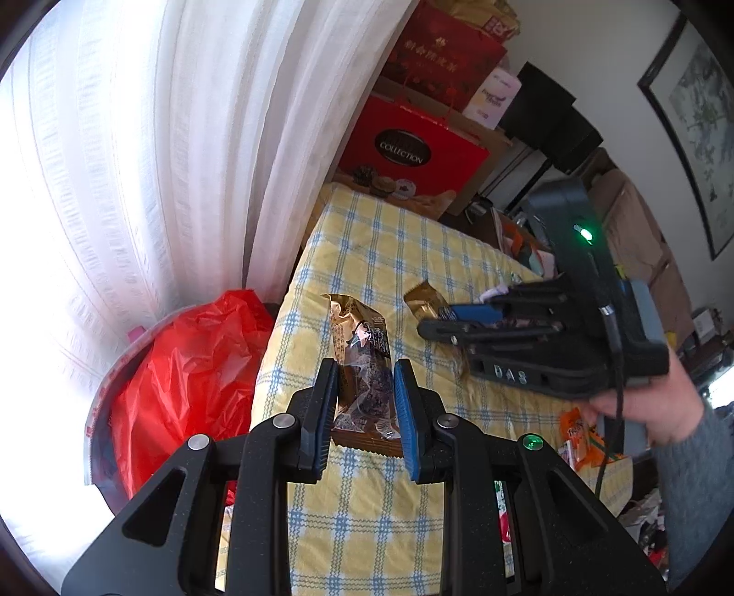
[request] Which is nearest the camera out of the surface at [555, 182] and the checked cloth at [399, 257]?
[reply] the surface at [555, 182]
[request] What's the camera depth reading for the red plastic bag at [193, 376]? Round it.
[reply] 23 centimetres
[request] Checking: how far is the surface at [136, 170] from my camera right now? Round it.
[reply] 15 centimetres
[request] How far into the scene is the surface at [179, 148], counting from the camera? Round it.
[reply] 17 centimetres
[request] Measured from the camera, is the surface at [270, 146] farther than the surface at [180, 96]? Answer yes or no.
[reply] yes
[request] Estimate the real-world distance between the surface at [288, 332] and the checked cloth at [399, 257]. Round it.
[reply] 14 centimetres
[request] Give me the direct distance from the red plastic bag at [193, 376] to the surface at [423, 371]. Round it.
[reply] 21 centimetres
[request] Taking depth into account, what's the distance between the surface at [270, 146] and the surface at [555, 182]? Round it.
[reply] 21 centimetres
